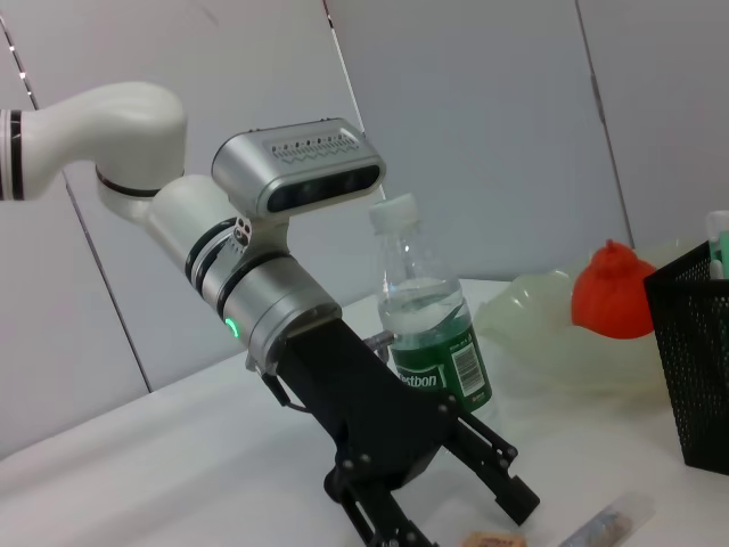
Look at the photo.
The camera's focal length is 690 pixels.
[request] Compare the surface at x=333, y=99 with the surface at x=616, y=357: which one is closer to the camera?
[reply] The surface at x=616, y=357.
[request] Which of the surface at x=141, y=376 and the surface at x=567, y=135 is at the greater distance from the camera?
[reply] The surface at x=141, y=376.
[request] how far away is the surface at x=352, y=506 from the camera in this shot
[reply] 0.328 m.
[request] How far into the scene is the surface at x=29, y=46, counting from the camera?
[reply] 0.787 m.
